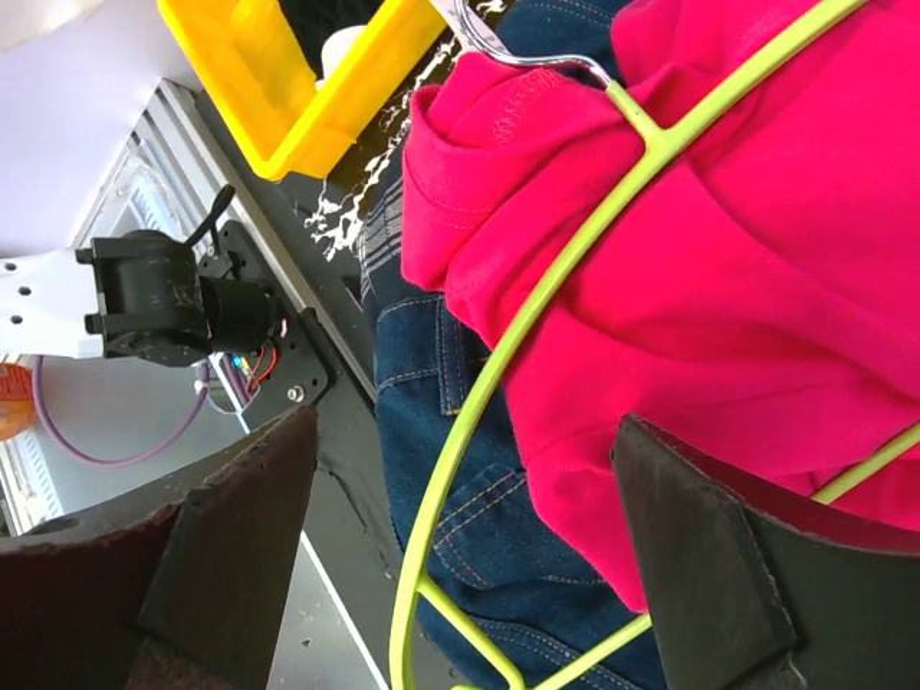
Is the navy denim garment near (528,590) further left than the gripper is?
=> nope
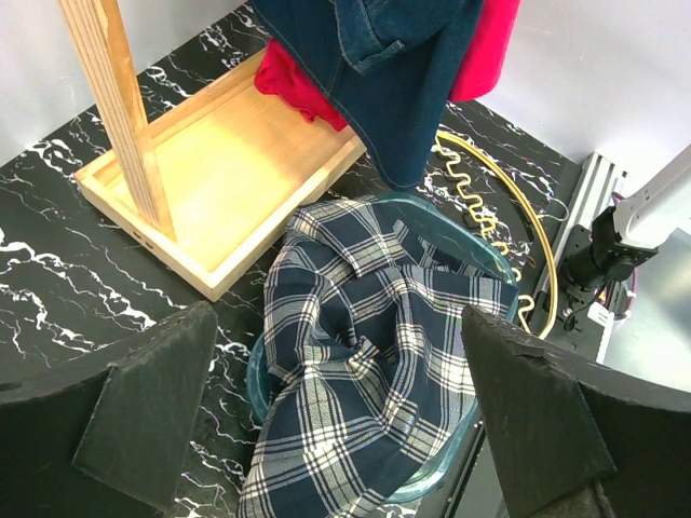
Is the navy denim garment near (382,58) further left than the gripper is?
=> nope
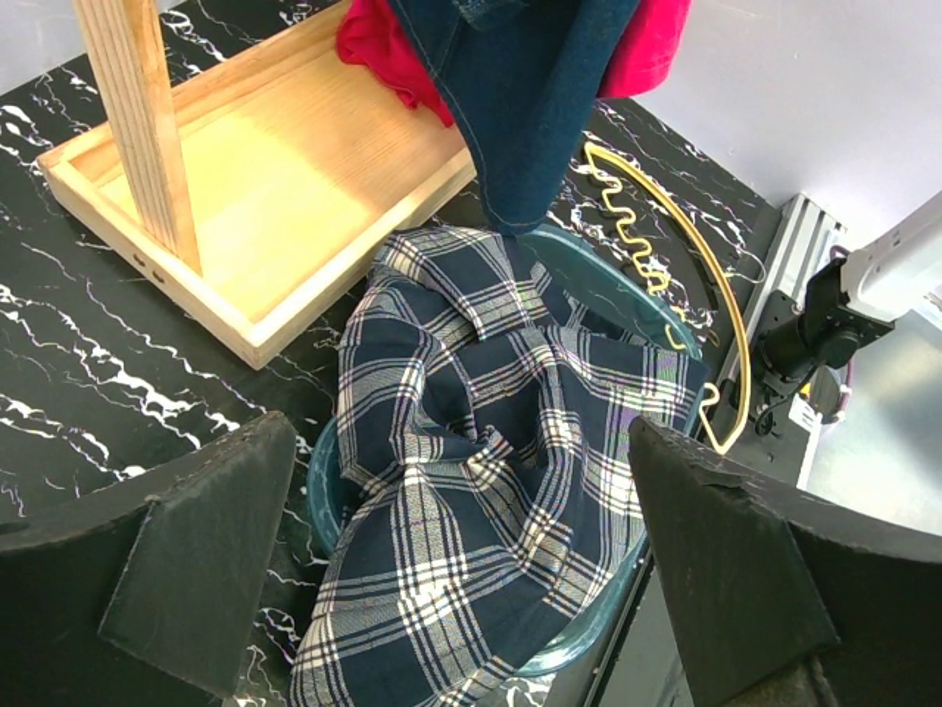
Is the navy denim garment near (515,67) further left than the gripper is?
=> nope
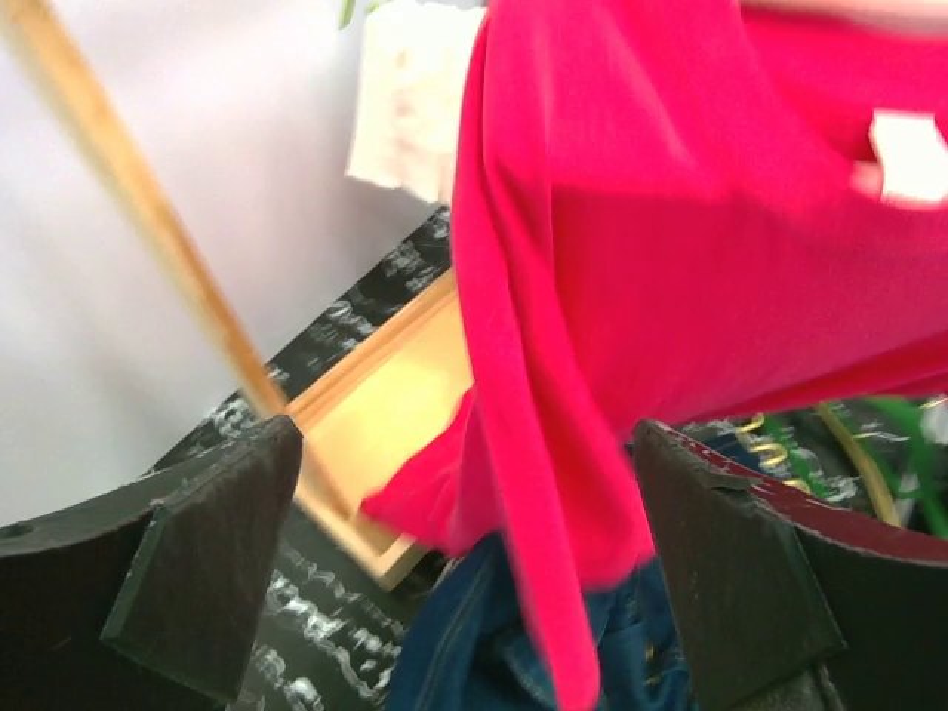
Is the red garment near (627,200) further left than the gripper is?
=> nope
